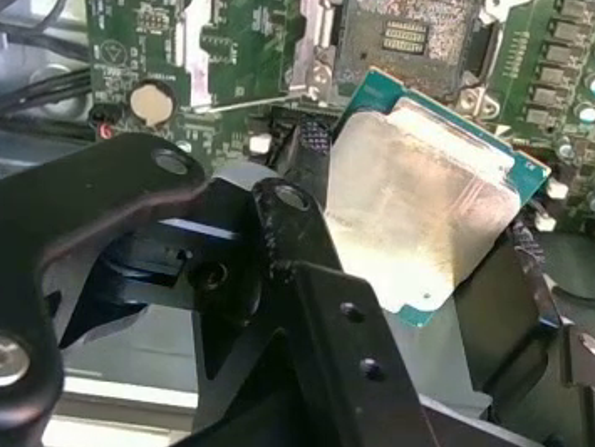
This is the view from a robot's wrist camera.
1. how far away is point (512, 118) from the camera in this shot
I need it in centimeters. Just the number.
31.4
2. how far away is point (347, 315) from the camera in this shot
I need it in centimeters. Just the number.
8.6
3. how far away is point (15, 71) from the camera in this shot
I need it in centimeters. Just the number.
34.7
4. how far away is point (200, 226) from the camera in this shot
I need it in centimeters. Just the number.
10.8
